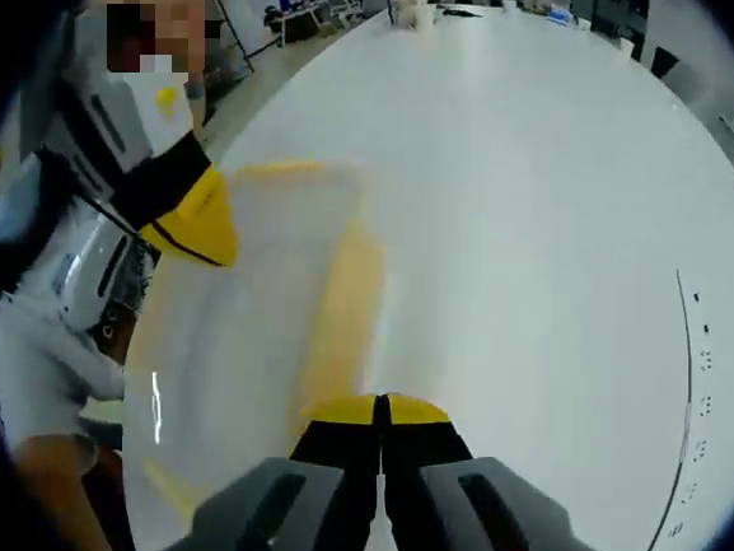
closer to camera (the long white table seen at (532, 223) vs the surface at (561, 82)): long white table seen at (532, 223)
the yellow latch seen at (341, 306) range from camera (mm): 184
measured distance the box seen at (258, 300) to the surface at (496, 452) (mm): 200
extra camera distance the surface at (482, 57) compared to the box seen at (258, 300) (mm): 142
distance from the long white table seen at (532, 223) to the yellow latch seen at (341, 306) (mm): 158
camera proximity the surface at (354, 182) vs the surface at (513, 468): surface at (513, 468)
